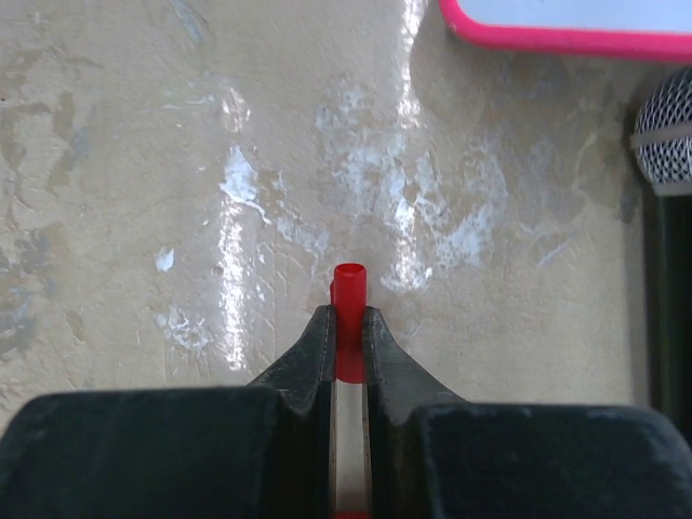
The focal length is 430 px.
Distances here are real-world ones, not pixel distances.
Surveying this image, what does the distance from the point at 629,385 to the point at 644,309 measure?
0.035 meters

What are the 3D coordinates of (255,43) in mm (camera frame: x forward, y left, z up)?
(176, 41, 93)

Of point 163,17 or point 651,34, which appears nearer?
point 651,34

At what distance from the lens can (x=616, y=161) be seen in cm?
18.3

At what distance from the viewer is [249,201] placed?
0.594ft

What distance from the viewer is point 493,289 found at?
18.7 centimetres

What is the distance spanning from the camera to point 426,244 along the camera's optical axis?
18.4cm

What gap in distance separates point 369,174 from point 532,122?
73 millimetres

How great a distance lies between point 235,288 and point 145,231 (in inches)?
1.78

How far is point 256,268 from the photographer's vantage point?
0.184 meters

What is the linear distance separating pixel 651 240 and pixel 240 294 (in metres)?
0.182

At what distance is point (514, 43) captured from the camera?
131 mm

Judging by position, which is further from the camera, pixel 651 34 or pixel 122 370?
pixel 122 370

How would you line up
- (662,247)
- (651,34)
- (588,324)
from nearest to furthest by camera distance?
(651,34), (662,247), (588,324)

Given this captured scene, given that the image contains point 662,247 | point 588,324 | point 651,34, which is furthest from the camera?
point 588,324

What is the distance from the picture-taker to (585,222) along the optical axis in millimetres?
185

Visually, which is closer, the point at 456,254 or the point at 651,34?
the point at 651,34

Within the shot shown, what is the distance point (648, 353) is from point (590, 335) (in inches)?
1.10

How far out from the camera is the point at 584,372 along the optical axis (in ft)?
0.626

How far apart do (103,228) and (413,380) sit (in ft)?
0.520

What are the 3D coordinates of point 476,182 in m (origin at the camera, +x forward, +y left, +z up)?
(0.182, -0.052, 0.036)

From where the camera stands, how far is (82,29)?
6.83 inches

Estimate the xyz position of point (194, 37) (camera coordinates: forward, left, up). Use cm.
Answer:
(17.5, 6.7, 9.5)
